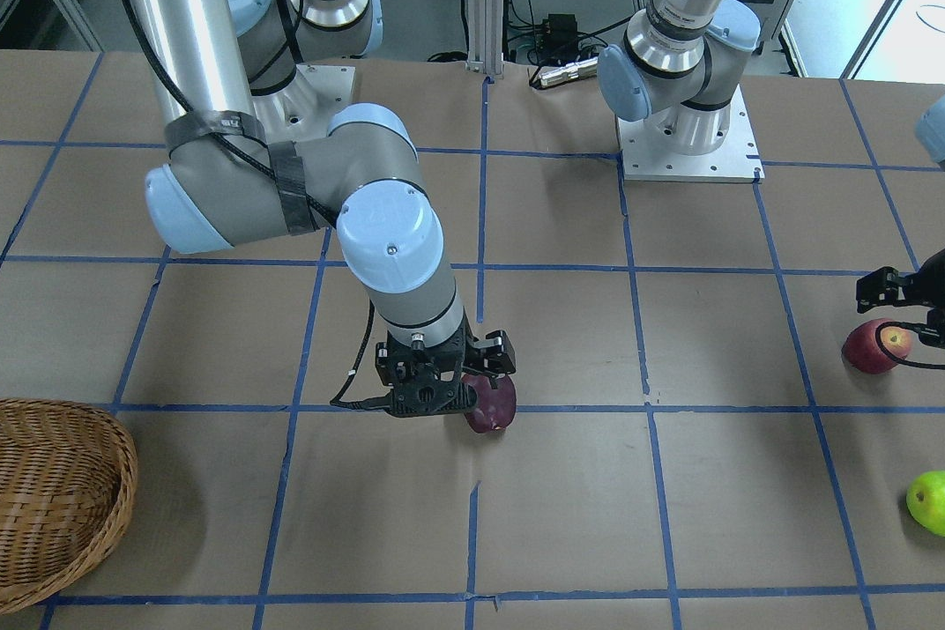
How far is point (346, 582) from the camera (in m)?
0.735
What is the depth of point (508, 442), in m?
0.832
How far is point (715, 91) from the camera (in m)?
0.994
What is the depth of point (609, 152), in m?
1.101
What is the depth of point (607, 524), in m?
0.781
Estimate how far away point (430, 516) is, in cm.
77.5
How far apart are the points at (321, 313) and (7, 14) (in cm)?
257.9
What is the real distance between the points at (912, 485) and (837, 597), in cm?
17.9
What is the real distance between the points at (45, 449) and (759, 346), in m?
0.981
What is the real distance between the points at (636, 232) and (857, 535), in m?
0.541
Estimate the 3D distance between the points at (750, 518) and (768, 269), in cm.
40.4
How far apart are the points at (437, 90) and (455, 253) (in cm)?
37.9
